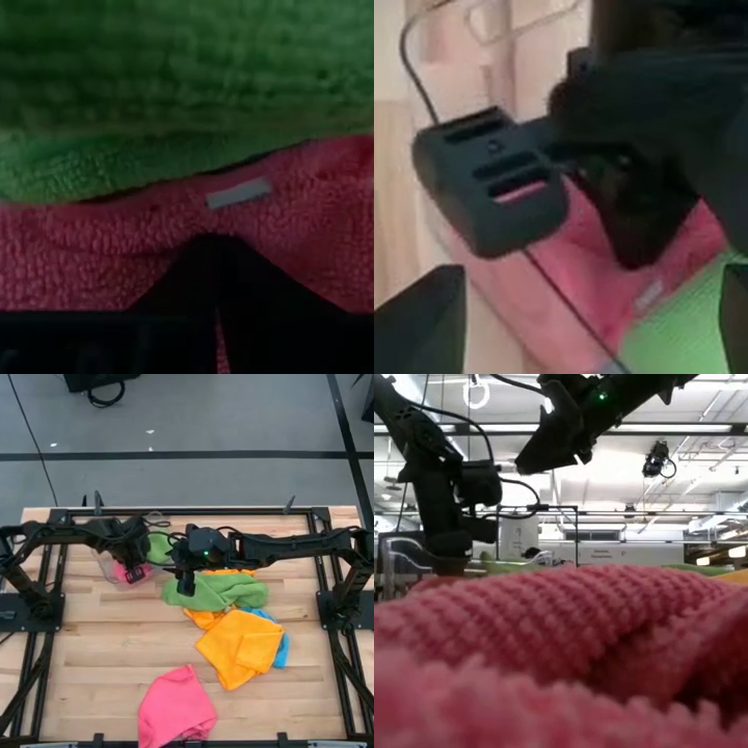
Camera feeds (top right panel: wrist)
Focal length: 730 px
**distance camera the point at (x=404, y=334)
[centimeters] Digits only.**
8.0

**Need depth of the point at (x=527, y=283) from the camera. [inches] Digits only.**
13.3

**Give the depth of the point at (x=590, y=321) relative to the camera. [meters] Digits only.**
0.316

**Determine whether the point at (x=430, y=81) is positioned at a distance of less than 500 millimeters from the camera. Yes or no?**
yes

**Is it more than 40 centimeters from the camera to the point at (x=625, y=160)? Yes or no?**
no

